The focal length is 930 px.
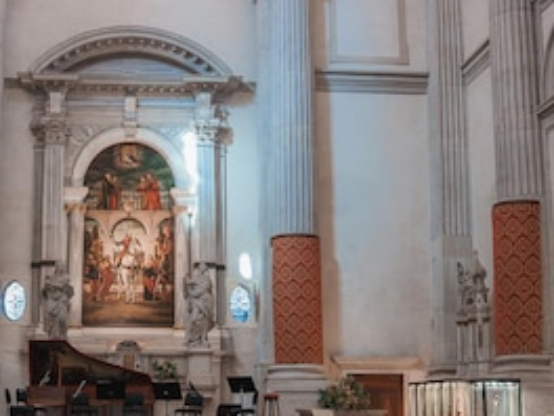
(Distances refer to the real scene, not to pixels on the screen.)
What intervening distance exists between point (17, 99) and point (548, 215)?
35.2 feet

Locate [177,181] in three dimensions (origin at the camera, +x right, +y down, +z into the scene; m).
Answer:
(-2.11, -0.56, 19.67)

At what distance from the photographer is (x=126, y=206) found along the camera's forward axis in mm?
19481

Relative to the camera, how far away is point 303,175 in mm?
18845

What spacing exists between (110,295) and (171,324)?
1.39 m

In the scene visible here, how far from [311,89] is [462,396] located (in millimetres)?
7418

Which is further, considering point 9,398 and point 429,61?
point 429,61

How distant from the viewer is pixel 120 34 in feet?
64.7

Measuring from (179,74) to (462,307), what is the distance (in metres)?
7.66

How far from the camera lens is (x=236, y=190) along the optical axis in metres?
19.9

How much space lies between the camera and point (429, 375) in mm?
18885

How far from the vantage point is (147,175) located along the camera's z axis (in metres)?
19.7

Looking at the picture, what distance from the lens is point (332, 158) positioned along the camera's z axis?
20.0m

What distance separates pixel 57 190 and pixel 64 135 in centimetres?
118

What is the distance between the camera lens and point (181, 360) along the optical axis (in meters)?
18.3

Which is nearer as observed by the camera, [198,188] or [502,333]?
[502,333]

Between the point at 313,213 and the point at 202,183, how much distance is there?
247cm

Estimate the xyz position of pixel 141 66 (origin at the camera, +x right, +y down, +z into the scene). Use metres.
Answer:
(-2.93, -3.05, 20.16)

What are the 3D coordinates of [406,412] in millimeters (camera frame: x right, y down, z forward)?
(2581, 4142, 19070)

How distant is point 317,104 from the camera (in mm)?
20123
